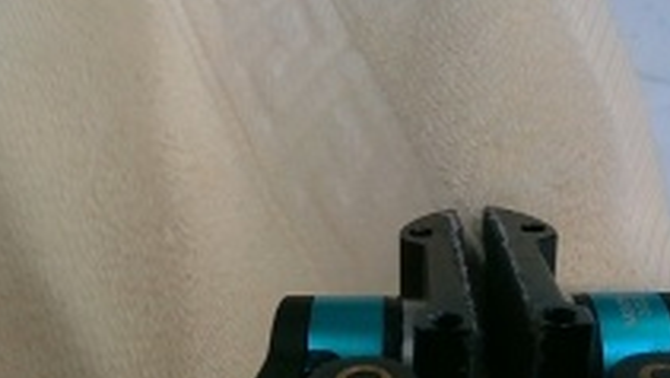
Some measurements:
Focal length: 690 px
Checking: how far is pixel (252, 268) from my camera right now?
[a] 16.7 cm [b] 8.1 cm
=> a
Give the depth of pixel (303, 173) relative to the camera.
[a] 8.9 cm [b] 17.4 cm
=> b
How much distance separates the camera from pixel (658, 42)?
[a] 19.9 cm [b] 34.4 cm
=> a
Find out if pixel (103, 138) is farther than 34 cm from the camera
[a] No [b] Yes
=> a
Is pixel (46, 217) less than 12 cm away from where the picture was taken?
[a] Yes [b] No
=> b
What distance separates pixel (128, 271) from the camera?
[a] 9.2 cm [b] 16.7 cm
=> b
